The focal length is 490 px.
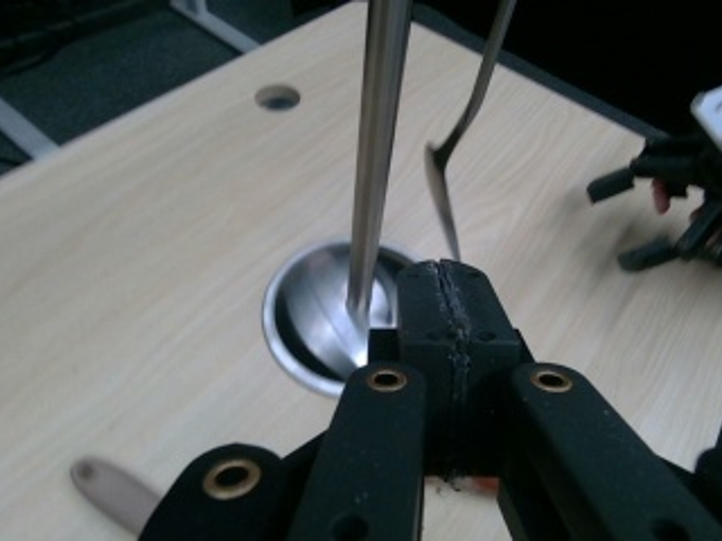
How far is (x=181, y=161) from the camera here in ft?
1.585

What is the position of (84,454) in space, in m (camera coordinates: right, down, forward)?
(-0.175, 0.117, 0.322)

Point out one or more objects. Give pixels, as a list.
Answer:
- hanging spoon (441,185)

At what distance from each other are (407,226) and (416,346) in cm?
38.3

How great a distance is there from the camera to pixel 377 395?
68mm

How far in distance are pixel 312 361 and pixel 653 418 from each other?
26.3 centimetres

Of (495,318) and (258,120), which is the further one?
(258,120)

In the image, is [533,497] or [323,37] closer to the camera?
[533,497]

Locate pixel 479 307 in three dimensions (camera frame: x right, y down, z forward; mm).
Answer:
(21, 7, 87)

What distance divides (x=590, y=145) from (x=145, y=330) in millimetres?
491

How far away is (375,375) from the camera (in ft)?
0.238

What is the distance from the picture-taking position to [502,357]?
76 mm

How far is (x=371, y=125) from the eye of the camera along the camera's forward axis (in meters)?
0.242

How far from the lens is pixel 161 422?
0.336 metres

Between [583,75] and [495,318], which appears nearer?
[495,318]

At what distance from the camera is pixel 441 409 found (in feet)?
0.256

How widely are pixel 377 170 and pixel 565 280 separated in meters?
0.248

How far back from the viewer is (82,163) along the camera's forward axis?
472 mm
